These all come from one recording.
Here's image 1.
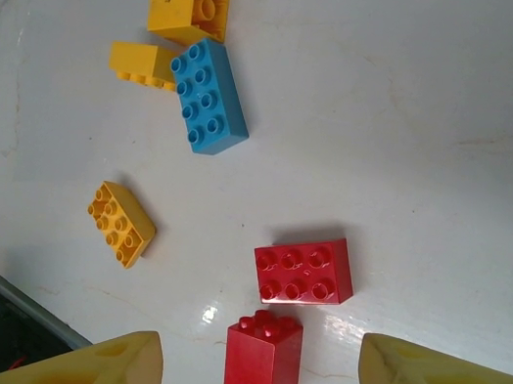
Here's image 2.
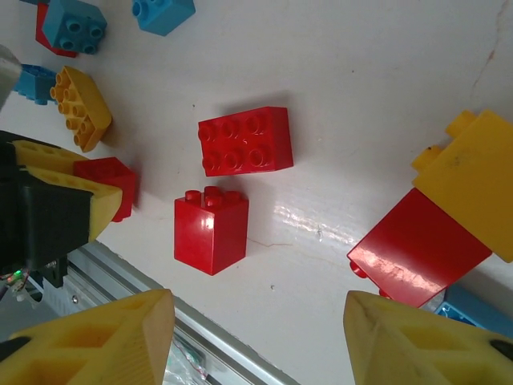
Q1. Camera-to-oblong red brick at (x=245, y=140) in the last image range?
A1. Somewhere near 161 millimeters.

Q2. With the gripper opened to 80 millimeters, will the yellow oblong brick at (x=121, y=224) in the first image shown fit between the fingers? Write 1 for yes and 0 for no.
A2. 1

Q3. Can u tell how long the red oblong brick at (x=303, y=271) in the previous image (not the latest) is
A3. I'd say 51 millimeters.

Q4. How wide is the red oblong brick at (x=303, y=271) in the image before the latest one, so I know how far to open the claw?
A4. I'd put it at 31 millimeters.

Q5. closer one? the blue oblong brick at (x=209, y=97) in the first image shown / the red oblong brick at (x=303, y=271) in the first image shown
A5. The closer one is the red oblong brick.

